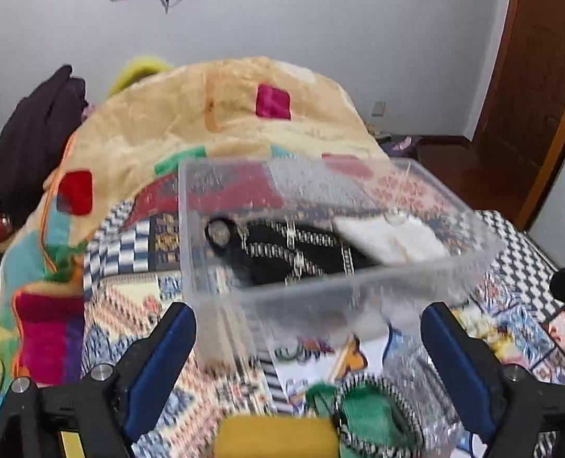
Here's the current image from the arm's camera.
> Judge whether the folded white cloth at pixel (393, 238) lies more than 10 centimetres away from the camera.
yes
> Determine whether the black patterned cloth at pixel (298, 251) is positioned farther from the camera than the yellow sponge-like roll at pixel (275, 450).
yes
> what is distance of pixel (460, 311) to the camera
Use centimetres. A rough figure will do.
26
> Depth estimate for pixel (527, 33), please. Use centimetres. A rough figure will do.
130
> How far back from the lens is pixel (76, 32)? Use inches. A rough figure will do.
40
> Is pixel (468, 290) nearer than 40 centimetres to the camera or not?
yes
